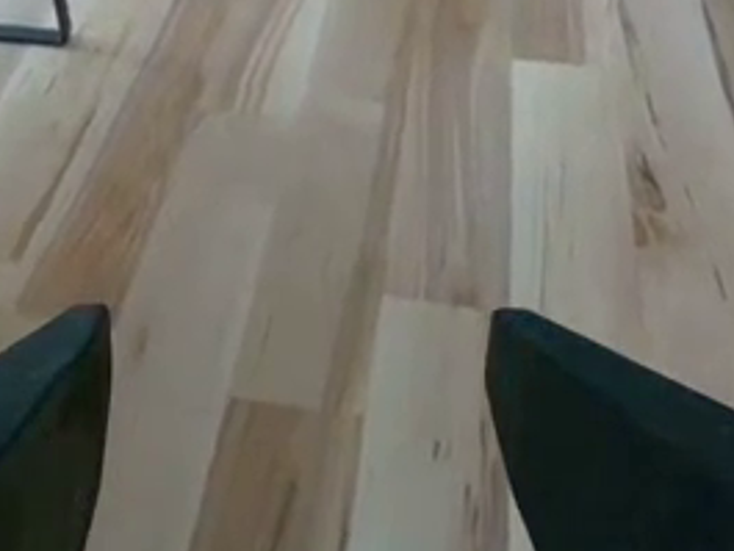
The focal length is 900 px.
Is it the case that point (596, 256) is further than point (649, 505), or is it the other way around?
point (596, 256)

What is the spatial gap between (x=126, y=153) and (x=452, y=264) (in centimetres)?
14.1

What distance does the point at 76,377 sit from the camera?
0.276 ft

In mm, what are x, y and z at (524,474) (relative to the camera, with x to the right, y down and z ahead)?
(16, 21, 102)

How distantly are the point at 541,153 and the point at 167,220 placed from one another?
15.3 cm

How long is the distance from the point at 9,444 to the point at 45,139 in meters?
0.324

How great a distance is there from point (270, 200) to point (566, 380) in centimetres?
26.6

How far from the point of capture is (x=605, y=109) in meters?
0.394

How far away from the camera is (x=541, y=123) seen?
0.385m

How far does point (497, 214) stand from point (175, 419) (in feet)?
0.477

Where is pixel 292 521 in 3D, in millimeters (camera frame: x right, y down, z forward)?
(-23, 71, 268)

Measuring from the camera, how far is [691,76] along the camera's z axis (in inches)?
16.16

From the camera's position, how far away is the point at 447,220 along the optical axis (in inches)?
13.67

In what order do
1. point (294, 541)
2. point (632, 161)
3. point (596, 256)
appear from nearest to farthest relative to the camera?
point (294, 541) → point (596, 256) → point (632, 161)

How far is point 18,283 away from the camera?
0.315 meters

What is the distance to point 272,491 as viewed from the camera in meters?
0.273

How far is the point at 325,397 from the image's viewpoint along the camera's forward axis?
0.967ft

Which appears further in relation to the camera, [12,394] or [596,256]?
[596,256]

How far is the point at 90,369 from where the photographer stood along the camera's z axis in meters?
0.089

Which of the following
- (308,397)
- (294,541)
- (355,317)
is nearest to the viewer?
(294,541)

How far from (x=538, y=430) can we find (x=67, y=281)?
0.254m

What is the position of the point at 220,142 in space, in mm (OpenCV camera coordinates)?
(-62, -56, 368)

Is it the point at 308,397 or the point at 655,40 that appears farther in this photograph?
the point at 655,40
